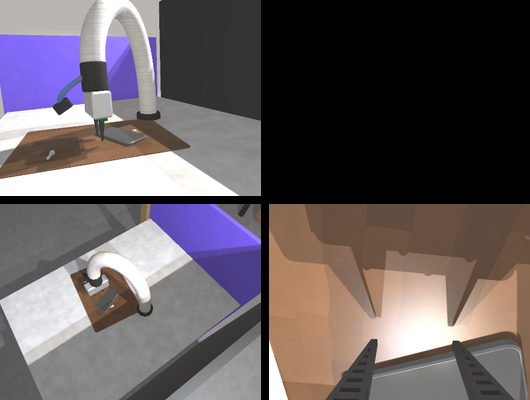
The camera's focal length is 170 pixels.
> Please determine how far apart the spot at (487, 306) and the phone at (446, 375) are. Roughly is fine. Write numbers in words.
Sixty millimetres
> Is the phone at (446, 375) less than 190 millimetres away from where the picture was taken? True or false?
True
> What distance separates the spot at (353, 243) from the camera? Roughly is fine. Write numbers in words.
Ninety-five millimetres
